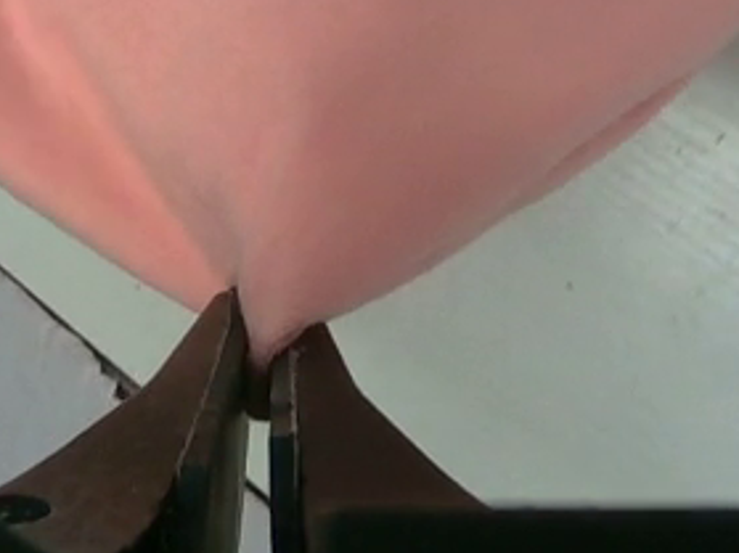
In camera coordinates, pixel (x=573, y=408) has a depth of 30.7 cm.
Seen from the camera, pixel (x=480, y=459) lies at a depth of 32.7 cm.
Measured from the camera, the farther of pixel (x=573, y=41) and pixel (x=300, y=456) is pixel (x=573, y=41).
